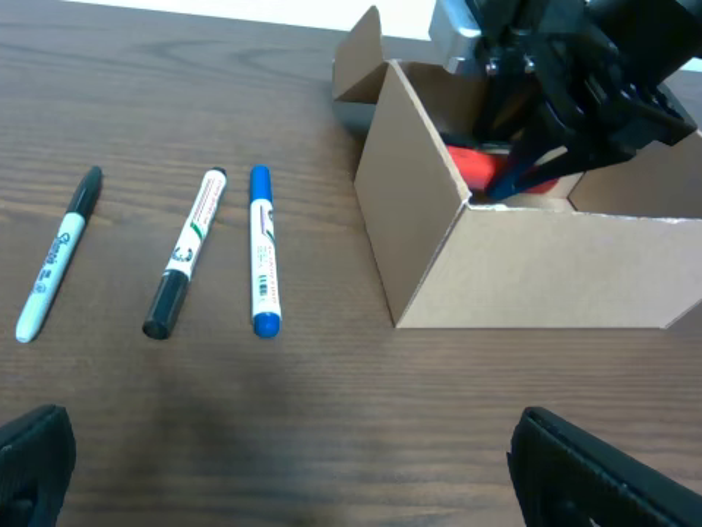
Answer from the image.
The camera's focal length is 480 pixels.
**Question:** Where should a highlight box go to cover the box near x=604, y=253, left or right?
**Answer:** right

**Question:** Is the part of the box near x=604, y=253 lost if only the left half of the frame is kept?
**Answer:** yes

